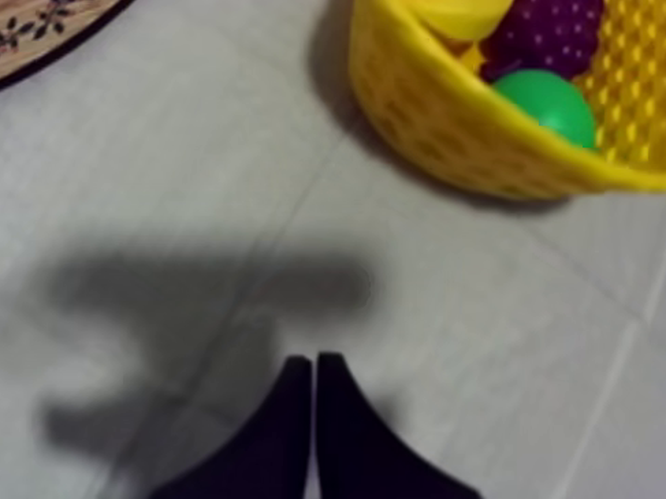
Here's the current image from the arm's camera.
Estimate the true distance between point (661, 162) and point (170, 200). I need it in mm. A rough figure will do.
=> 234
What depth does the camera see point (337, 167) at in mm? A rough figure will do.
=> 258
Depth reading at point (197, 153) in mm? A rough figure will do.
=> 240
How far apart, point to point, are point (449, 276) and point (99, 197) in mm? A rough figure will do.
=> 175
